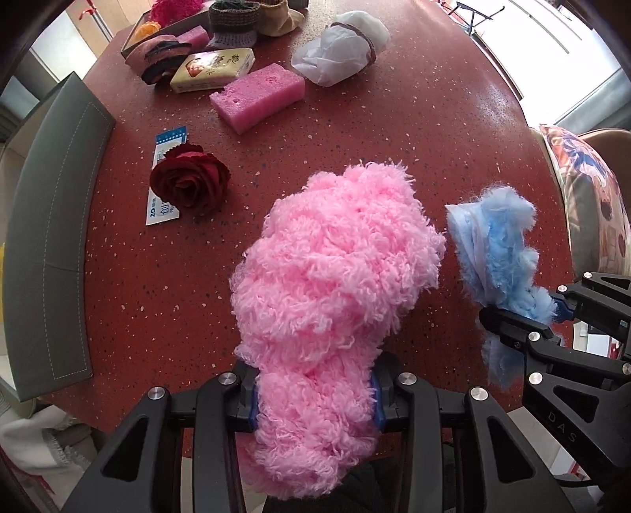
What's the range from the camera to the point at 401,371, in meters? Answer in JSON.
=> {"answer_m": 0.080}
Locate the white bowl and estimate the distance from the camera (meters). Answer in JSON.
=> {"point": null, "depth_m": null}
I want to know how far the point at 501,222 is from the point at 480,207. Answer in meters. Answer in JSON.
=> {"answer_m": 0.014}
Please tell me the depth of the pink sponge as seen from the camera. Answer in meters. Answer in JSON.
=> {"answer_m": 0.147}
